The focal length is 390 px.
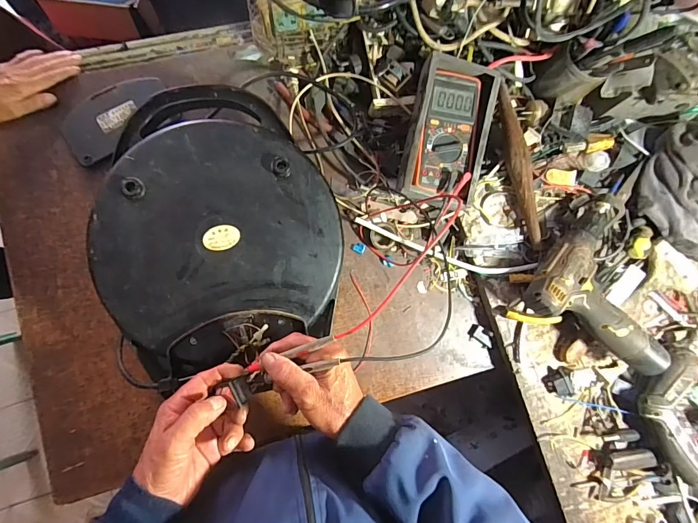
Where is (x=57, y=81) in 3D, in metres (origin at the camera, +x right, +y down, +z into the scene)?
(-0.442, -0.273, 0.569)

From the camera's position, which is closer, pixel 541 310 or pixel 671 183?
pixel 541 310

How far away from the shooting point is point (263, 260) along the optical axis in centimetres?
48.4

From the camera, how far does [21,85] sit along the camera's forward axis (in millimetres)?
545

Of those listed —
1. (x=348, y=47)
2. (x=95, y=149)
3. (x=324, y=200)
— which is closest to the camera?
(x=324, y=200)

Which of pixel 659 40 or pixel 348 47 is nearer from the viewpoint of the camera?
pixel 659 40

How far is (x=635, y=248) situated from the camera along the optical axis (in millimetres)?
595

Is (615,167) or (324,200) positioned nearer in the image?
(324,200)

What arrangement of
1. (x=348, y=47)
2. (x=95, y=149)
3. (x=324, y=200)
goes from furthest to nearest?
(x=348, y=47) → (x=95, y=149) → (x=324, y=200)

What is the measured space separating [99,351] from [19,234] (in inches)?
8.17

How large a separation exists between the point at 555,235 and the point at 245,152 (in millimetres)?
478

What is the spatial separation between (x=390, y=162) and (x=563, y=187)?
10.87 inches

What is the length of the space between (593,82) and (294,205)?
498mm

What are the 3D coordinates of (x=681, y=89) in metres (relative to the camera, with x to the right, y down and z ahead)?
(0.504, -0.262, 0.605)

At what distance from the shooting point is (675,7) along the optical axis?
24.62 inches

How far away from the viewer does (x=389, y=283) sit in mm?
605

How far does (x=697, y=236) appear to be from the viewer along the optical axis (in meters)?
0.586

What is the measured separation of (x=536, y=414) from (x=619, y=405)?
121mm

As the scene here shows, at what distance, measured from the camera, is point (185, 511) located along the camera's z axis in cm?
38.8

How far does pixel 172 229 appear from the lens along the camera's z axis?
0.471m

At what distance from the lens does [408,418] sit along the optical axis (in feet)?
1.291

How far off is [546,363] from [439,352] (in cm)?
15.4

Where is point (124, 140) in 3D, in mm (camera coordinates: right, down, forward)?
(-299, -161, 503)
